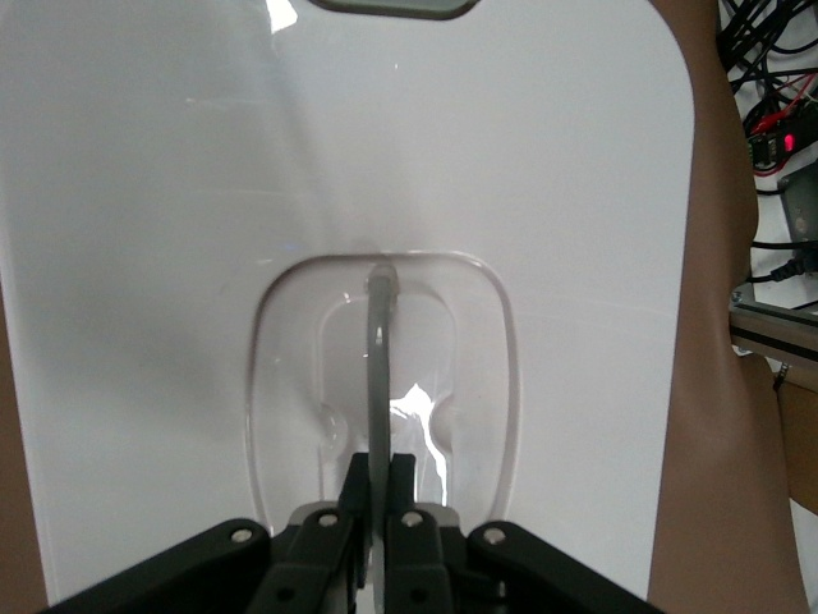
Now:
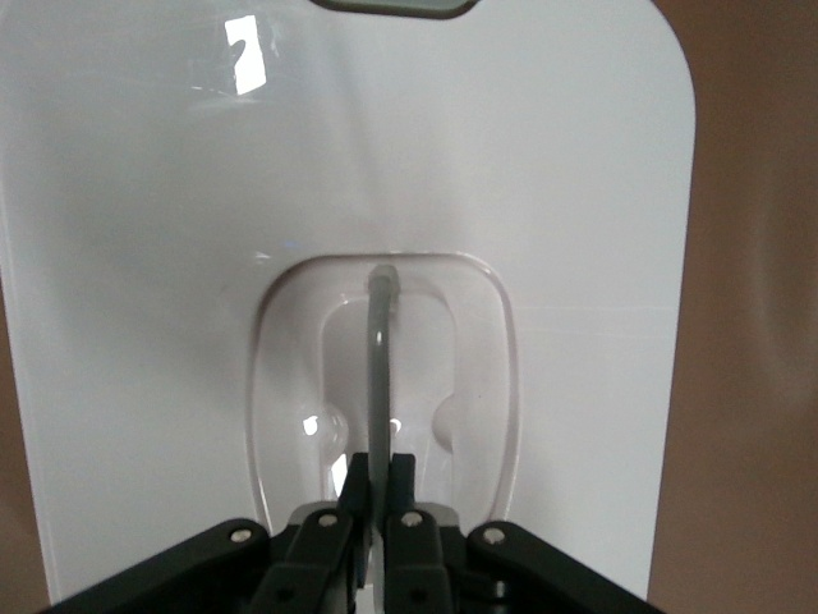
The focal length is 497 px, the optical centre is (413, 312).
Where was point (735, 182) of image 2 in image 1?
hidden
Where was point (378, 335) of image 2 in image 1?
moved
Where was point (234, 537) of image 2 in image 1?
on the gripper
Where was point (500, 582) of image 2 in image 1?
on the gripper
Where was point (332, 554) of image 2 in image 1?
on the gripper
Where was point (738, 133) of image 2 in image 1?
hidden
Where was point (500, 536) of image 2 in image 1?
on the gripper
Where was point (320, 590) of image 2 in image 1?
on the gripper
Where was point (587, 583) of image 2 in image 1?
on the gripper
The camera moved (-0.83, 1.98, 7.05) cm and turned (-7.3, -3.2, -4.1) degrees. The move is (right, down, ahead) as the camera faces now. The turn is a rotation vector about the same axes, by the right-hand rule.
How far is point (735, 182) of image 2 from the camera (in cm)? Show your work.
In image 1: hidden, so can't triangulate
Estimated depth ≈ 41.9 cm
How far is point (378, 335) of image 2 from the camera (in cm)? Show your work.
In image 1: it moved, so can't triangulate
Estimated depth ≈ 17.1 cm
